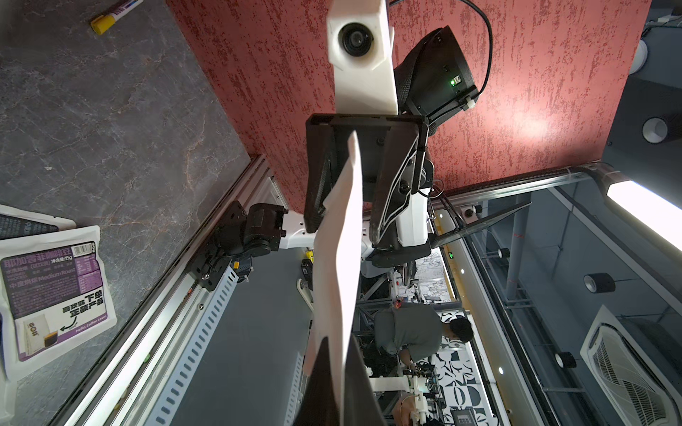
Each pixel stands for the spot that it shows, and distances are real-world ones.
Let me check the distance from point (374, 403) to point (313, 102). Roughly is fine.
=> About 662 millimetres
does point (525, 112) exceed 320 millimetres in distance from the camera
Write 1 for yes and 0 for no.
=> 1
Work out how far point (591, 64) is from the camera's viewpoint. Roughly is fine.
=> About 541 millimetres
